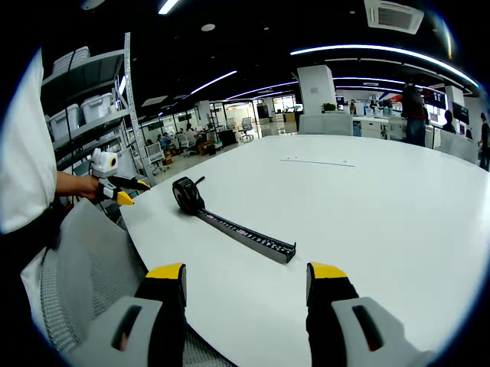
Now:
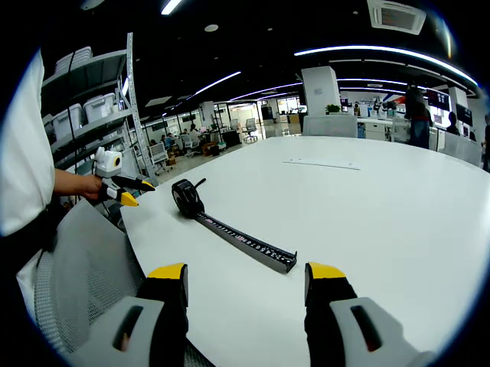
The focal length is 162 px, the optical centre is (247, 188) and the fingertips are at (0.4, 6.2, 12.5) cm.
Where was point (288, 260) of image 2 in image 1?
[287, 250]
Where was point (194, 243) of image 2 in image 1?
[195, 239]
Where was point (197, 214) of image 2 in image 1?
[198, 210]
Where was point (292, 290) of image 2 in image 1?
[292, 282]
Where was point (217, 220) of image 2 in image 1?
[217, 216]
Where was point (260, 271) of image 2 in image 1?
[261, 263]
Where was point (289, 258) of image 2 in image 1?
[289, 249]
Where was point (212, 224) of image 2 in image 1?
[213, 219]
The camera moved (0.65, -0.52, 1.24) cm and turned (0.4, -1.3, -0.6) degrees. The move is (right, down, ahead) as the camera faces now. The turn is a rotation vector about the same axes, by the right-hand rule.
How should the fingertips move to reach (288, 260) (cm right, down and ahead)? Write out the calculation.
Match in image 1: (287, 250)
Lens distortion: small
Corrected for the turn = (287, 250) rotated by (-0.4, 1.3, 0.6) degrees = (290, 252)
Disparity in y = 252 − 260 = -8 px, too small to triangulate
Depth by eye ≈ 19.9 cm
Right of the camera ≈ 5.5 cm
Down from the camera ≈ 9.7 cm
From the fingertips = (right, down, depth) − fingertips = (5.5, 9.7, 19.9) − (0.4, 6.2, 12.5) = (5.1, 3.5, 7.4) cm
If I closed now, would that point be between the fingertips? no
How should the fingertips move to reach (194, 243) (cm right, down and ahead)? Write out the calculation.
Match in image 1: (195, 239)
Lens distortion: small
Corrected for the turn = (195, 239) rotated by (-0.4, 1.3, 0.6) degrees = (198, 239)
Disparity in x = 198 − 194 = 4 px, too small to triangulate
Depth by eye ≈ 28.4 cm
Right of the camera ≈ -10.2 cm
Down from the camera ≈ 10.4 cm
From the fingertips = (right, down, depth) − fingertips = (-10.2, 10.4, 28.4) − (0.4, 6.2, 12.5) = (-10.6, 4.2, 15.9) cm
If I closed now, would that point be between the fingertips? no
